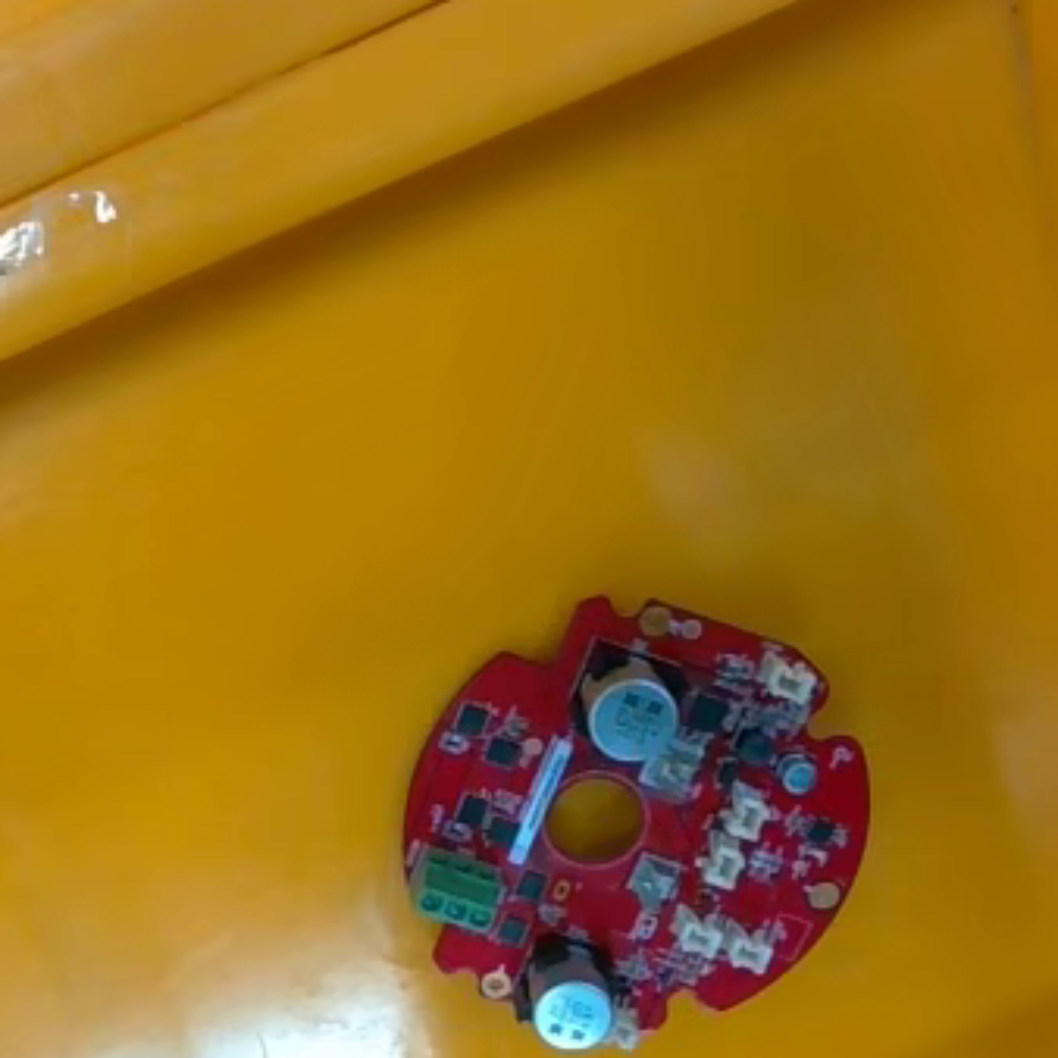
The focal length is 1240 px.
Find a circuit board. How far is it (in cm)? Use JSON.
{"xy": [630, 824], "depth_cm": 24.7}
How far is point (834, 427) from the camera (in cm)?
22.6
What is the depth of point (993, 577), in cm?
24.1
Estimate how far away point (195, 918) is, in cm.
25.3
